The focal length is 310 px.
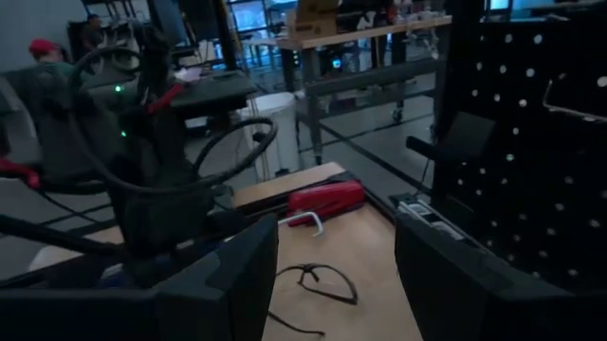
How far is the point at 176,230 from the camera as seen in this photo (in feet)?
0.983

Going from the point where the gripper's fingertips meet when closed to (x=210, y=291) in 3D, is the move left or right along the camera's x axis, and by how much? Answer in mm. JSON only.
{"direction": "left", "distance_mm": 28}

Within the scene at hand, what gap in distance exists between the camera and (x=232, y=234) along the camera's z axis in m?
0.352

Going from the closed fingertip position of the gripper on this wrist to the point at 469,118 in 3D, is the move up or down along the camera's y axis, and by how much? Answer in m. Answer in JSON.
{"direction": "up", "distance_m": 0.086}

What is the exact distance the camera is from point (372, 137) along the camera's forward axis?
2.968m

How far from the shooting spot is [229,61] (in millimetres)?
1186

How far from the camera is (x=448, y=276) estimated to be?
7.1cm

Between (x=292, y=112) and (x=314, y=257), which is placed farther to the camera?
(x=292, y=112)

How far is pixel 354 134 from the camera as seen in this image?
310.5cm

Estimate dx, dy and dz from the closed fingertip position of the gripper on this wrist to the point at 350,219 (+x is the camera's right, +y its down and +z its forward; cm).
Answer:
(8.3, 8.2, 53.8)

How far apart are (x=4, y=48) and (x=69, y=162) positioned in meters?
6.085

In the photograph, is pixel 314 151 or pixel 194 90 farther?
pixel 314 151

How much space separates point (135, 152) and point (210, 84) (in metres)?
0.849

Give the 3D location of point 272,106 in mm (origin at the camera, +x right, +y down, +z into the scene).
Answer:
(-243, -479, 2263)

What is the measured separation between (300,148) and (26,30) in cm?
469.1

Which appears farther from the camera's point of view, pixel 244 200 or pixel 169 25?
pixel 169 25

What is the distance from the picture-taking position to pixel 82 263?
1.908 feet

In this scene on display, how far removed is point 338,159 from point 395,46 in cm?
107.5

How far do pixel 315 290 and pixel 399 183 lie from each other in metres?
1.836

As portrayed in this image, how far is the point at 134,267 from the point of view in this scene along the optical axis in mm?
288

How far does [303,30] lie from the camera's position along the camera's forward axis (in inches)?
80.92

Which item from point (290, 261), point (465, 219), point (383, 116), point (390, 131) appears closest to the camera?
point (465, 219)

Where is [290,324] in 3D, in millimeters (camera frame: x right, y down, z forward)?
(-22, 223, 447)

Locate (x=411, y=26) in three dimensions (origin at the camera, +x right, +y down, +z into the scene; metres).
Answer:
(0.800, -1.101, 2.323)

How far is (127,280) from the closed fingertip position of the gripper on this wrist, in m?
0.263

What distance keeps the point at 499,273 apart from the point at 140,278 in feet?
0.995

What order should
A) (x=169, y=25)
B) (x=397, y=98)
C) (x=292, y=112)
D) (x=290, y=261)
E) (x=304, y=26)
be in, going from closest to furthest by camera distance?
1. (x=290, y=261)
2. (x=169, y=25)
3. (x=304, y=26)
4. (x=292, y=112)
5. (x=397, y=98)
